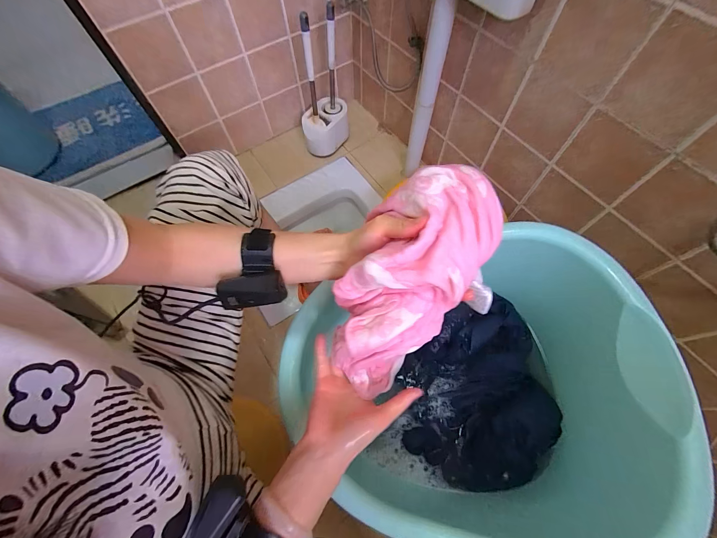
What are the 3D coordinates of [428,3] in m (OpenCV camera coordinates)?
(0.169, -0.639, 0.729)

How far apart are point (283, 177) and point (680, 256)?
3.804 feet

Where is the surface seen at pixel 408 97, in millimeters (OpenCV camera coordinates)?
(157, -539, 950)

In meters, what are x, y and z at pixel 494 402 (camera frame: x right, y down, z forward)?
(0.254, 0.249, 0.563)

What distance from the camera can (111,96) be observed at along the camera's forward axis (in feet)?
4.046

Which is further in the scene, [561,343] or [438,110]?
[438,110]

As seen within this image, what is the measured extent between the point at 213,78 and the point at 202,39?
3.70 inches

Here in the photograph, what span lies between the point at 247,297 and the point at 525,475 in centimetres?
55.1

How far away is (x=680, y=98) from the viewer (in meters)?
0.462

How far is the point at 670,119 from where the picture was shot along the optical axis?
483 mm

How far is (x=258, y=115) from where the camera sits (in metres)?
1.069

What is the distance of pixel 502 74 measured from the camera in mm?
677

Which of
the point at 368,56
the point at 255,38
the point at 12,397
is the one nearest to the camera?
the point at 12,397

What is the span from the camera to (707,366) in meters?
0.649

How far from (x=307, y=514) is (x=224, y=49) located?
1.085 metres

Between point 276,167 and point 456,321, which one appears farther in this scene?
point 276,167

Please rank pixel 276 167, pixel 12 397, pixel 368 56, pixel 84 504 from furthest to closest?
1. pixel 276 167
2. pixel 368 56
3. pixel 84 504
4. pixel 12 397

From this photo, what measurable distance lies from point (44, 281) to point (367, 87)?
1160 millimetres

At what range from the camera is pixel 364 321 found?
29.8cm

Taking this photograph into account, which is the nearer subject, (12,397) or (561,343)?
(12,397)

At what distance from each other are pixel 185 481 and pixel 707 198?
0.820 meters

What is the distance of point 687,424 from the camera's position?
369mm

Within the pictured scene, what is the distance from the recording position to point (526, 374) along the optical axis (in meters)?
0.573
